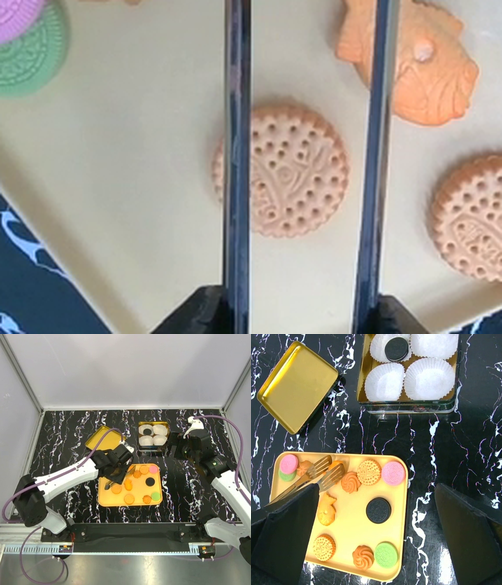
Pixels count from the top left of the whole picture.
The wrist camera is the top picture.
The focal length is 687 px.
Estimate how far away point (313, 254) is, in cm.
26.3
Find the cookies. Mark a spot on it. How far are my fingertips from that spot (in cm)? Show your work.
Where the fingertips would meet: pixel (301, 306), depth ≈ 14.9 cm
Cookies: pixel (497, 215), depth ≈ 24.4 cm
Forward = object depth - fingertip depth = 24.4 - 14.9 = 9.5 cm
Right of the fingertips ≈ 6.9 cm
Down from the fingertips ≈ -2.0 cm
Total distance = √(forward² + right² + down²) = √(9.5² + 6.9² + (-2.0)²) = 11.9 cm
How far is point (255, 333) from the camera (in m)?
0.279
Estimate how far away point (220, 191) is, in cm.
24.6
